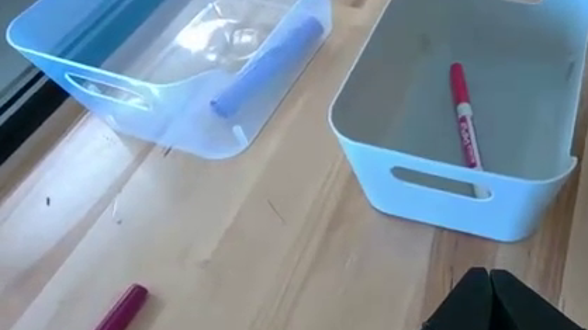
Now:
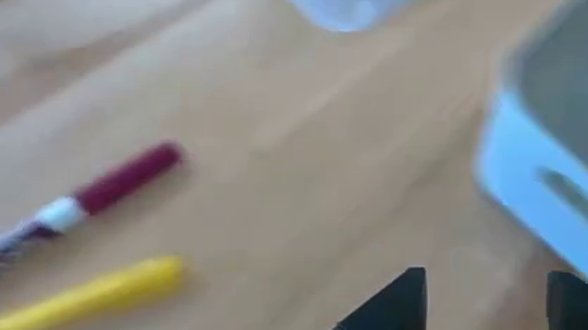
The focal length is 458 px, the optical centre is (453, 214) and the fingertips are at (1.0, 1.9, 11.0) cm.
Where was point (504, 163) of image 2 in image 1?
[373, 182]
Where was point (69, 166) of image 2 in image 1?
out of view
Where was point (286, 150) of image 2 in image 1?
[223, 255]
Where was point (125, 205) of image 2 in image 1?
out of view
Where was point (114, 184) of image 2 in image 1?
[109, 325]
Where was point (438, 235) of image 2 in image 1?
[359, 259]
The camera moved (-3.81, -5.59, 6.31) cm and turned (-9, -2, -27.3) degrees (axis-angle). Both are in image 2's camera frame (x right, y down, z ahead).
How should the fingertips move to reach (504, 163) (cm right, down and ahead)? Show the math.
Match in image 1: (373, 182)
Lens distortion: small
Without the rotation = (373, 182) rotated by (9, 2, 27.3) degrees = (428, 81)
Parallax in y = 81 − 163 = -82 px
Pixels from centre = 81 − 214 = -133 px
Depth = (focal length × move down − pixels from centre × move ahead) ÷ parallax = (458 × (-5.59) − (-133) × 6.31) ÷ (-82) = (-2560.22 − (-839.23)) ÷ (-82) = -1720.99 ÷ (-82) = 21.0 cm
Right of the camera = (x − centre x) × depth ÷ focal length = (504 − 453) × 21.0 ÷ 458 = 2.3 cm
Down from the camera = (y − centre y) × depth ÷ focal length = (163 − 214) × 21.0 ÷ 458 = -2.3 cm
From the fingertips = (right, down, depth) − fingertips = (2.3, -2.3, 21.0) − (1.0, 1.9, 11.0) = (1.3, -4.2, 10.0) cm
Between the fingers? no
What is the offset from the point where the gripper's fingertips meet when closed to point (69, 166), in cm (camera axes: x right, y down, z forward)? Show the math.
Match in image 1: out of view, so can't triangulate
Depth by eye ≈ 20.7 cm
Right of the camera ≈ -17.6 cm
Down from the camera ≈ -2.2 cm
From the fingertips = (right, down, depth) − fingertips = (-17.6, -2.2, 20.7) − (1.0, 1.9, 11.0) = (-18.6, -4.1, 9.7) cm
Between the fingers? no
